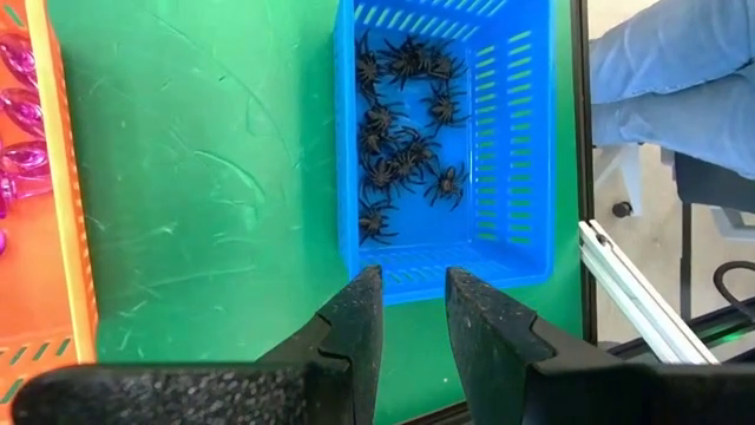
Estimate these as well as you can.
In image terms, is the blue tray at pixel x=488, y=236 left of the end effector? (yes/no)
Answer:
no
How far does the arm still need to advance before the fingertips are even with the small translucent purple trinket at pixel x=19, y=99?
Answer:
6.3 centimeters along the approach axis.
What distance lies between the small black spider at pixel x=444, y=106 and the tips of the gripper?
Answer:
Around 15.0 centimeters, I'd say.
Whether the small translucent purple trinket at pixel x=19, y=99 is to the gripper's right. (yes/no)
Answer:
no
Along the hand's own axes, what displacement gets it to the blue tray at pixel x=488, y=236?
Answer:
The TCP reaches the blue tray at pixel x=488, y=236 after a tool-frame translation of 5.5 centimeters right, 3.6 centimeters down and 11.8 centimeters forward.
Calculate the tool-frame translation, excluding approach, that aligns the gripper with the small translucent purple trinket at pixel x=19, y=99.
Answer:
Move the gripper 15.6 centimeters left and 4.7 centimeters up.
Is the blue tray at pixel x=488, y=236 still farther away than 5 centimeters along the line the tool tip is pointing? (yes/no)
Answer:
yes
